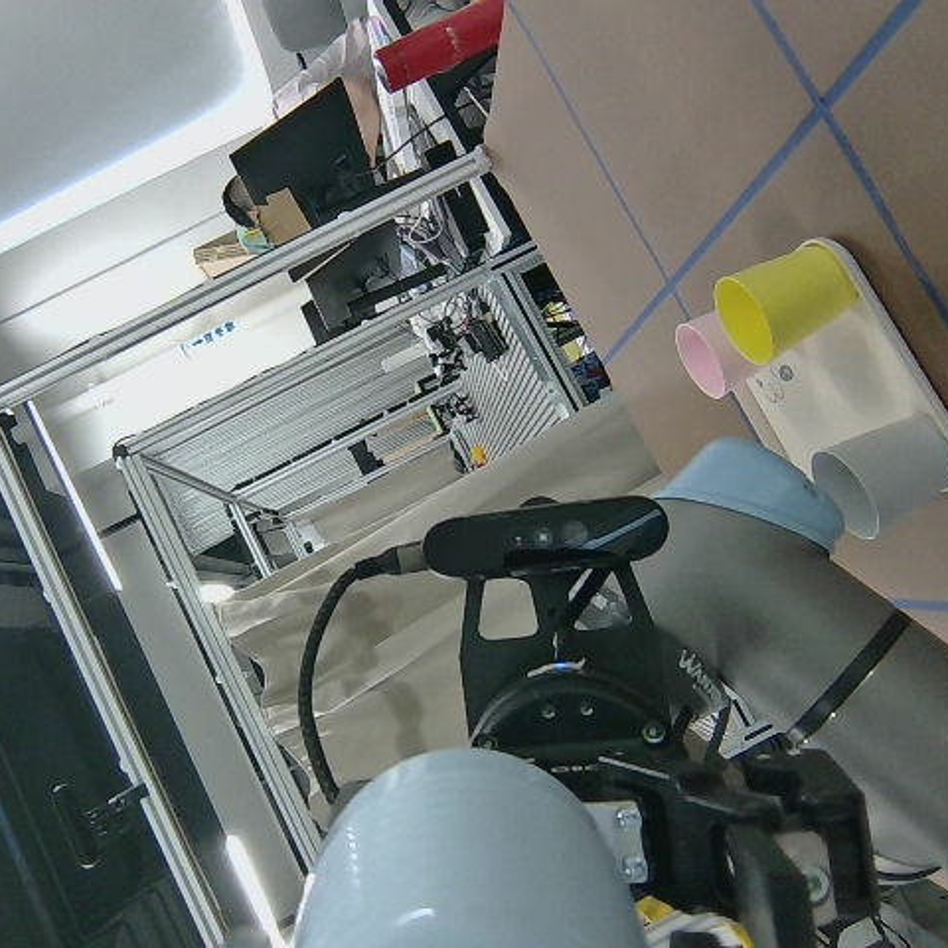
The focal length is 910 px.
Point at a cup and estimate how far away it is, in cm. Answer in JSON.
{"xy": [885, 473], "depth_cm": 66.5}
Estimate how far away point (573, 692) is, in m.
0.34
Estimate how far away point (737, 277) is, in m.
0.70
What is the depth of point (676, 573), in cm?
46.3
